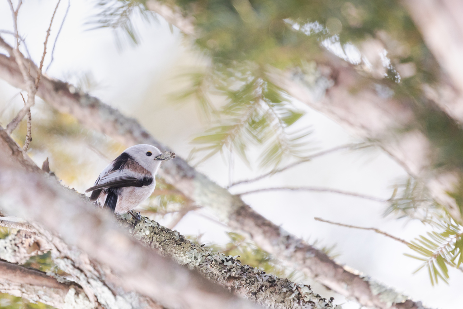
estimated depth of the thin twig at 314,189 ... 33 cm
the small white bird at 129,178 z distance from camera ... 27 cm
the spot at 78,134 depth from viewpoint ... 41 cm
the spot at 37,208 distance from lens ... 19 cm
the spot at 273,125 camera range ... 32 cm
the spot at 273,157 z distance from camera ... 34 cm
